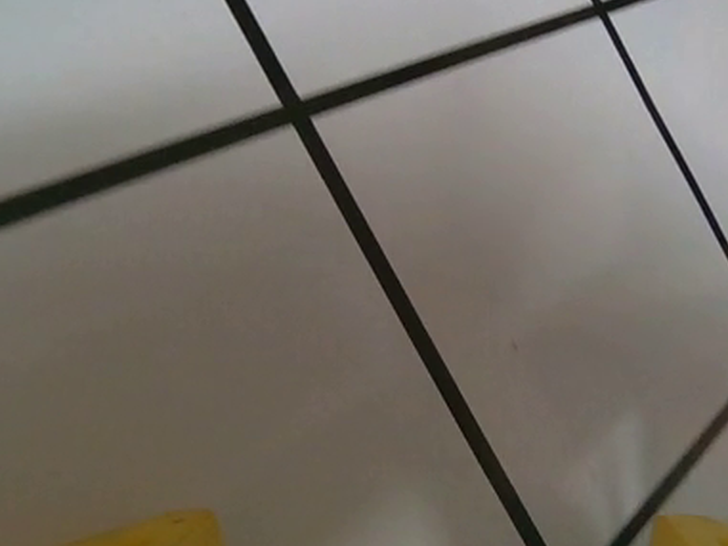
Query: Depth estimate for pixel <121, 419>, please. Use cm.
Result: 10.4 centimeters.
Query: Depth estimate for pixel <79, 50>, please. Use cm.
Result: 11.5 centimeters.
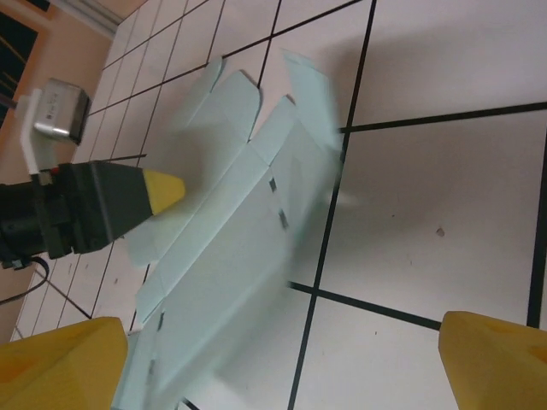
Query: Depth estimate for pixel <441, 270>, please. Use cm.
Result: 15.1 centimeters.
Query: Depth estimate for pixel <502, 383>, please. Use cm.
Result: 6.9 centimeters.
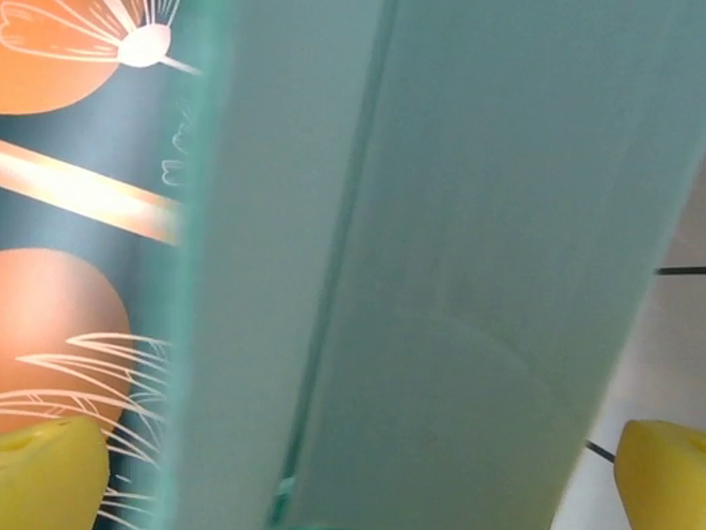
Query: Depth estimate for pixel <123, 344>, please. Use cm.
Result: 52.3 centimeters.
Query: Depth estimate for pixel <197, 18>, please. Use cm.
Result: 53.2 centimeters.
